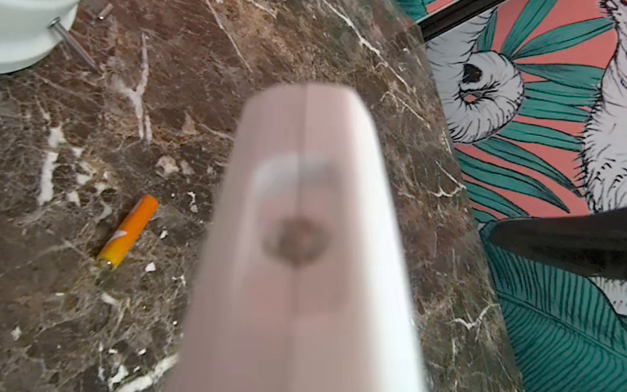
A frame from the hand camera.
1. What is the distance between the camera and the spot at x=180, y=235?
28.7 cm, roughly.
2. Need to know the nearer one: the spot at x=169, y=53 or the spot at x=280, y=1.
Going with the spot at x=169, y=53.
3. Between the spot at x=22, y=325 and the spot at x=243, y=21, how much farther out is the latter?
My estimate is 20.0 cm.
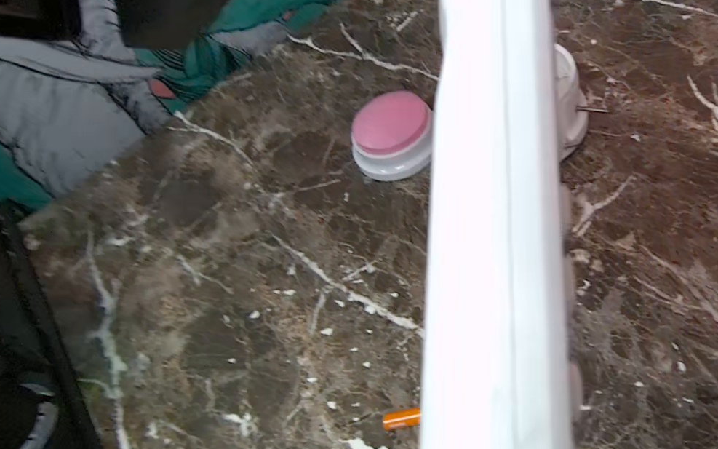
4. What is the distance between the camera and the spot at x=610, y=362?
28.7 cm, roughly.
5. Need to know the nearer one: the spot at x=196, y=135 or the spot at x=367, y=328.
Going with the spot at x=367, y=328.
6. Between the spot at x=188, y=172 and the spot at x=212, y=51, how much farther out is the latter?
My estimate is 12.8 cm.
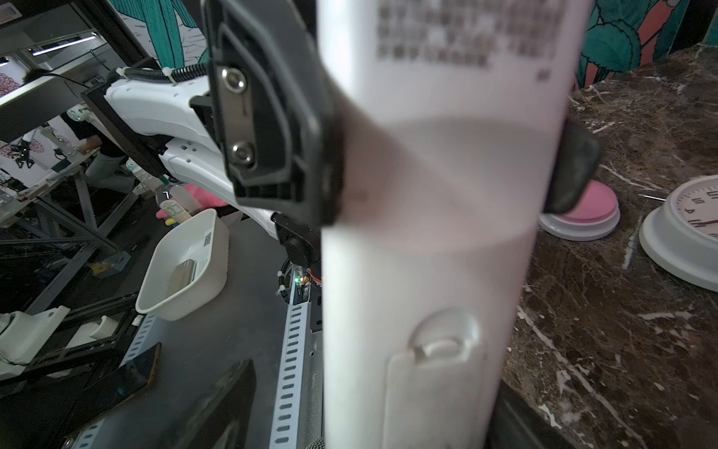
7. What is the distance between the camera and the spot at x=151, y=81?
24.3 cm, roughly.
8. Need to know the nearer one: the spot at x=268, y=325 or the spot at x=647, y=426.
Going with the spot at x=647, y=426.
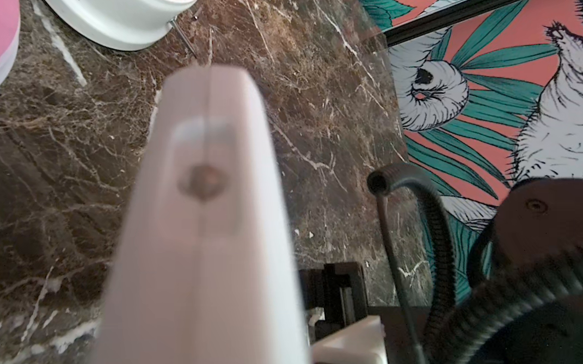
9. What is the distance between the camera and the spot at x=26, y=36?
16.2 cm, roughly.
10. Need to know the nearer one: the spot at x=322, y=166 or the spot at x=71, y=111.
Going with the spot at x=71, y=111.
